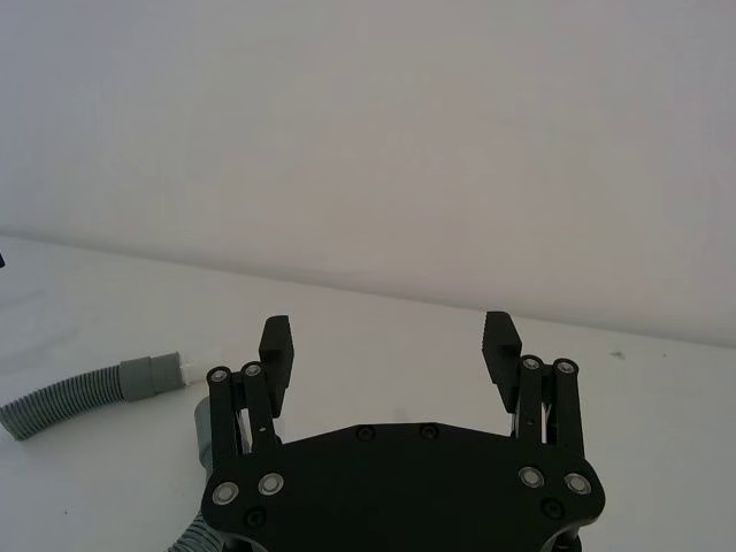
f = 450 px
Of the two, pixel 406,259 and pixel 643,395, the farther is pixel 406,259.
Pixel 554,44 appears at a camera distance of 31.6 cm.
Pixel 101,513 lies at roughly 23.0 cm from the camera.
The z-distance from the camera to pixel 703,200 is 34.2 cm.
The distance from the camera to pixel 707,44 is 29.0 cm.
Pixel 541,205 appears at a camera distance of 37.1 cm.
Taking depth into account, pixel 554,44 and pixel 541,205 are 11.9 cm apart.
